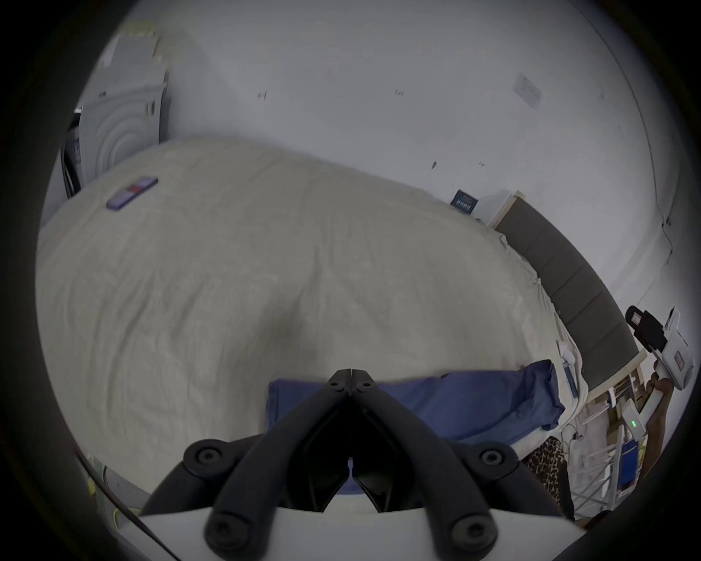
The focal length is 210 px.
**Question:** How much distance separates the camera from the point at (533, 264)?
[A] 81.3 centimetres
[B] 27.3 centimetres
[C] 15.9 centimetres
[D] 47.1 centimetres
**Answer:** [A]

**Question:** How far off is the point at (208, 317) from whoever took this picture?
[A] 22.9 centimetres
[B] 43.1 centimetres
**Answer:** [A]

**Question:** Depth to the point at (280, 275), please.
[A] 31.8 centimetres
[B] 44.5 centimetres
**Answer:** [A]

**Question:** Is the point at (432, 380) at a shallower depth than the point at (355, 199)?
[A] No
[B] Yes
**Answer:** [B]

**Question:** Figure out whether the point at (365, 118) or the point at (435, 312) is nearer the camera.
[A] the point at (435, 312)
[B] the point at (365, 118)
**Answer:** [A]

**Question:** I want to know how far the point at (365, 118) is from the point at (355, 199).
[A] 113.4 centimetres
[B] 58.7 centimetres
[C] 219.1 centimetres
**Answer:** [B]

